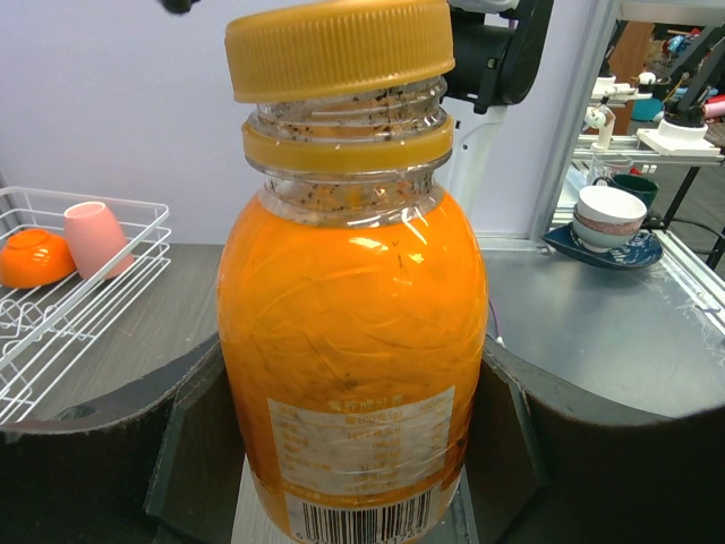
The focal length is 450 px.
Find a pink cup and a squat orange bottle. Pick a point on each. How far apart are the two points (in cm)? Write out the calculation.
Pink cup: pixel (94, 232), depth: about 66.4 cm
Squat orange bottle: pixel (354, 294), depth: about 7.7 cm
Difference in the image plane: about 40.8 cm
Depth difference = 66.4 - 7.7 = 58.7 cm
Total distance = sqrt(difference in the image plane^2 + depth difference^2) = sqrt(40.8^2 + 58.7^2) = 71.5 cm
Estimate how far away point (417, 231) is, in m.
0.082
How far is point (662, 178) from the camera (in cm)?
214.7
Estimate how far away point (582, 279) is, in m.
0.771
